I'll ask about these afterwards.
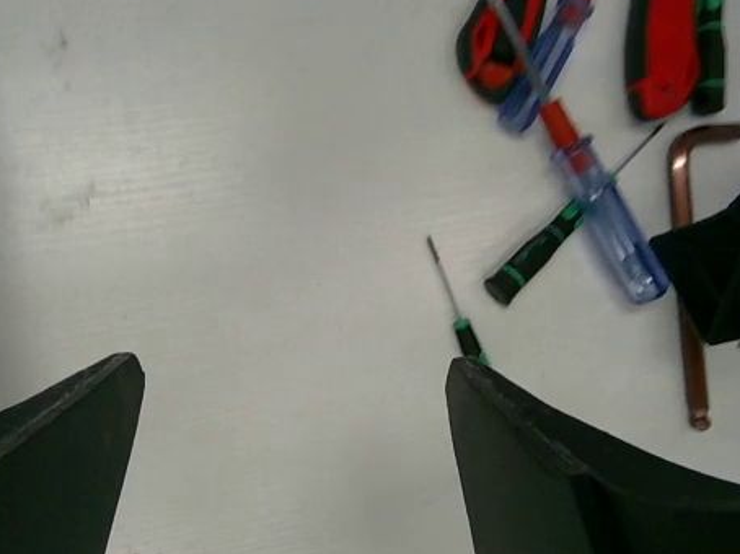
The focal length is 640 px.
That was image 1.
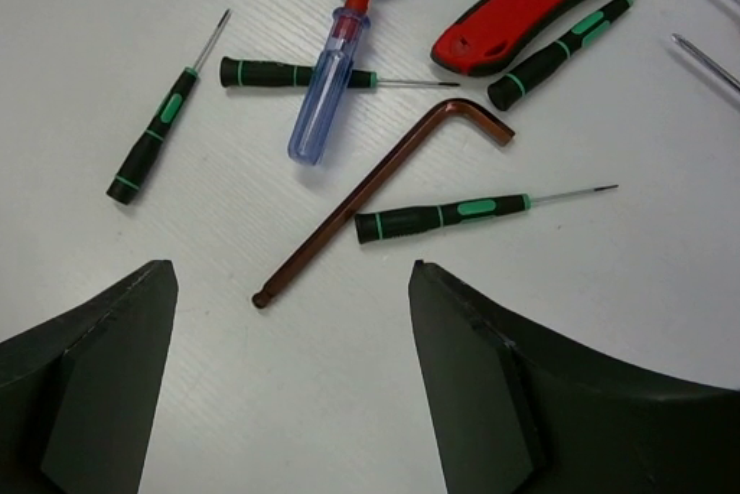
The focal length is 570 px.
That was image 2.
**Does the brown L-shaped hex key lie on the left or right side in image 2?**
Right

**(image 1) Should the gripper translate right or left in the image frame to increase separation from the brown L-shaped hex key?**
Left

